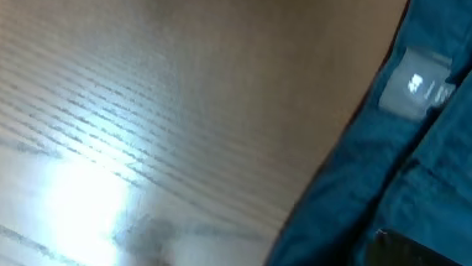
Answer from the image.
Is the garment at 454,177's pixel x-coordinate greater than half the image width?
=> yes
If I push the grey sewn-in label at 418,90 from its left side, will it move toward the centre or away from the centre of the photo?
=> away from the centre
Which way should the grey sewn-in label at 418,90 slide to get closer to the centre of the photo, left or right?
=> left
